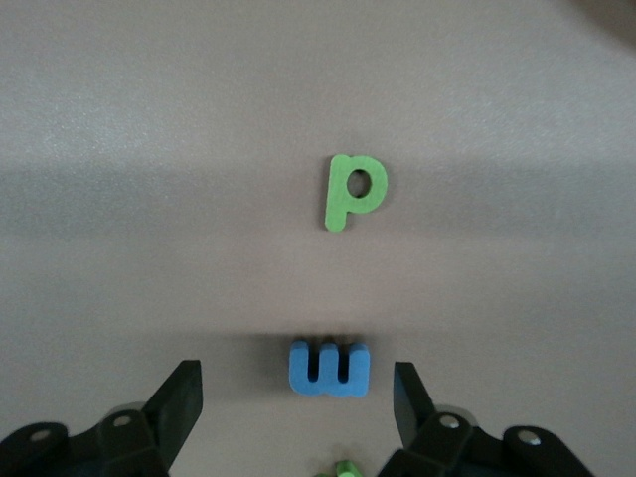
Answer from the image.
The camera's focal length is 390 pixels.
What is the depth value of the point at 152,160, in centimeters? Roughly 16.1 cm.
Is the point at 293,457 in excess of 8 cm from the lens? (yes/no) Yes.
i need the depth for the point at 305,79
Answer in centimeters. Roughly 15.5 cm.
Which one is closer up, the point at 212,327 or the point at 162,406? The point at 162,406.
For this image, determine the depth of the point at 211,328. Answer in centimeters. Roughly 17.5 cm.
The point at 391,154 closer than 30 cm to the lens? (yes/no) Yes.
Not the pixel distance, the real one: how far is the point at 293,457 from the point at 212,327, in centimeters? Roughly 7.7 cm.
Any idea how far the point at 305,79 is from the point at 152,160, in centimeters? Roughly 7.2 cm.
